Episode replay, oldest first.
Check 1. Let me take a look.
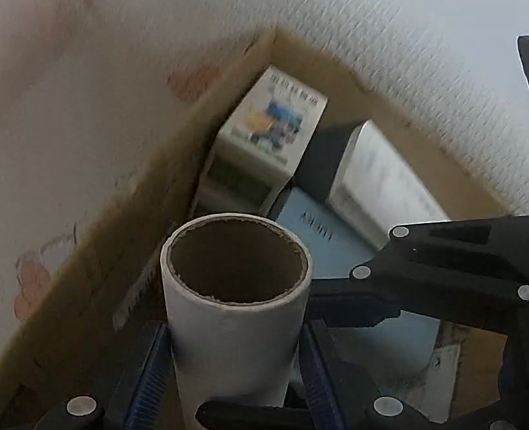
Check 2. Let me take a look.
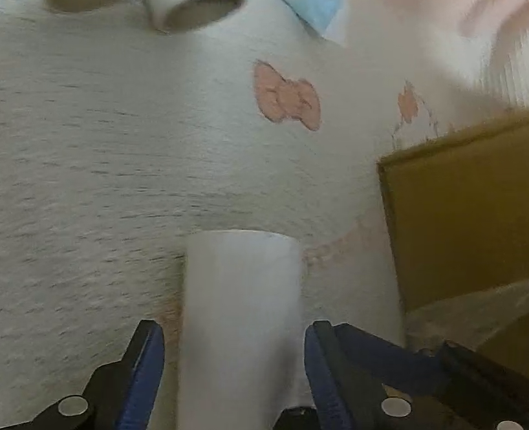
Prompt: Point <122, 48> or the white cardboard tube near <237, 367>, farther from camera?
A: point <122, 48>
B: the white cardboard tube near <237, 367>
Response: A: point <122, 48>

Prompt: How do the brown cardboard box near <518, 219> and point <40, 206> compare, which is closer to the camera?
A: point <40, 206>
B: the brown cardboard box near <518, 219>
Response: A: point <40, 206>

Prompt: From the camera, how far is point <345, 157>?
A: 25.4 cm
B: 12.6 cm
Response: A: 25.4 cm

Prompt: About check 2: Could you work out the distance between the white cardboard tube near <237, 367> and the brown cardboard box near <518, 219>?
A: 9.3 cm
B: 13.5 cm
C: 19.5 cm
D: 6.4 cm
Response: C: 19.5 cm

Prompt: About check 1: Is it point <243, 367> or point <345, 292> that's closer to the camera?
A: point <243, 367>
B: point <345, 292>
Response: A: point <243, 367>

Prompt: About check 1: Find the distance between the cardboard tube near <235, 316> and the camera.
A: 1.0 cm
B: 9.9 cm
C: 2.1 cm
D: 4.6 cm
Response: B: 9.9 cm

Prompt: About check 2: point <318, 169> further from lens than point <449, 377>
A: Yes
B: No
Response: A: Yes

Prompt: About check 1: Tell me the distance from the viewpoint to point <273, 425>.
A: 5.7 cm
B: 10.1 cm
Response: B: 10.1 cm

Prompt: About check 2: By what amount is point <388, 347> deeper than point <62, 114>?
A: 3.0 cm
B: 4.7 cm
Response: B: 4.7 cm

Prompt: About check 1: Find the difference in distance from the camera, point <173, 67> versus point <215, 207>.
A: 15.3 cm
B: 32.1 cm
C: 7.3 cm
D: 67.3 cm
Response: C: 7.3 cm

